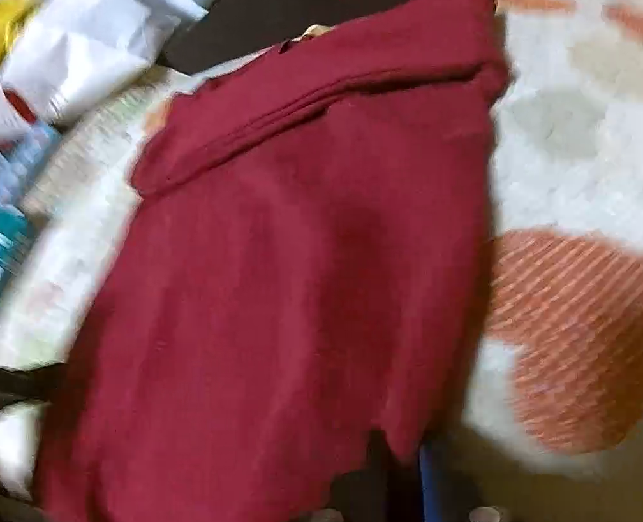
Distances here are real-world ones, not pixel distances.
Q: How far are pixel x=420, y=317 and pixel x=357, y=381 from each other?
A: About 1.3 inches apart.
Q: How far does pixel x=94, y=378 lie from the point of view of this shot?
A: Estimated at 9.7 inches.
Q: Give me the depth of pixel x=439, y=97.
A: Roughly 8.9 inches.
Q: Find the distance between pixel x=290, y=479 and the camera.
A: It's 4.9 inches away.
